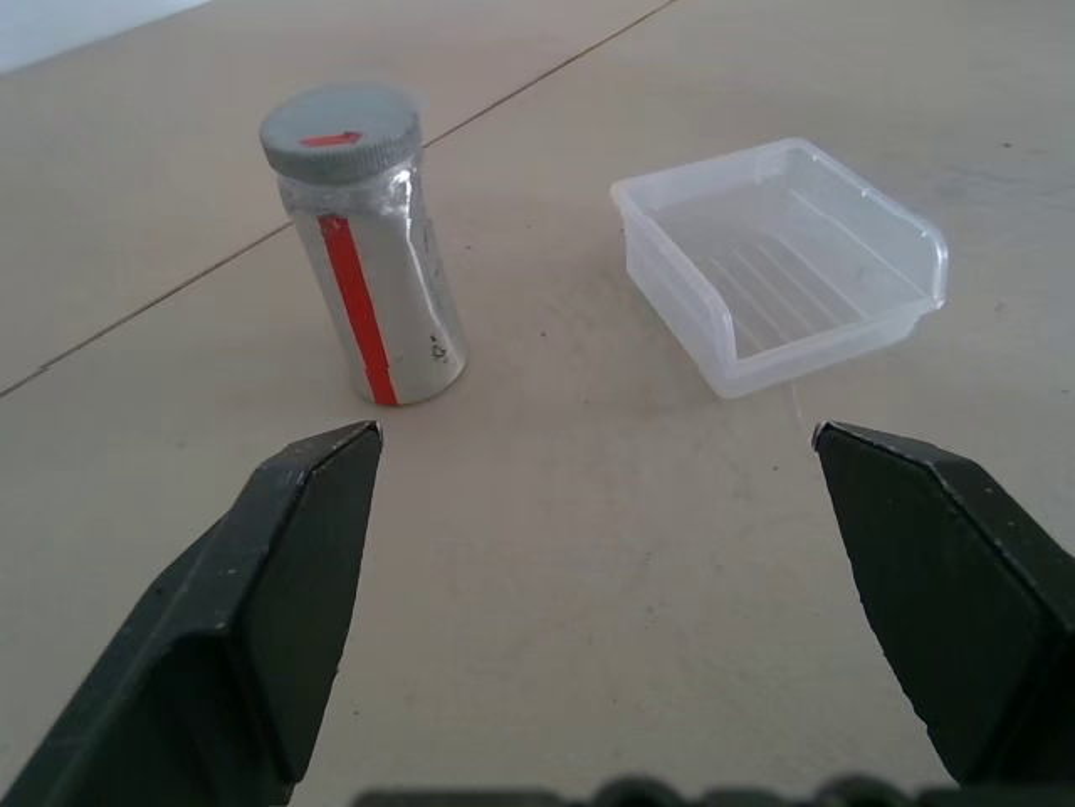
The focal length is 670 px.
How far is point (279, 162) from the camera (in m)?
0.19
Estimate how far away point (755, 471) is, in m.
0.22
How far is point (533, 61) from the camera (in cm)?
43.6
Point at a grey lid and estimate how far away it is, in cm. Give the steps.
Position in the image: (338, 133)
Endpoints: (265, 152), (417, 114)
Apparent size = √((417 - 265)² + (152 - 114)²) = 157 px
True size ≈ 4.5 cm
Distance from the camera = focal length · true size / apparent size = 670 · 4.5 / 157 = 19.2 cm
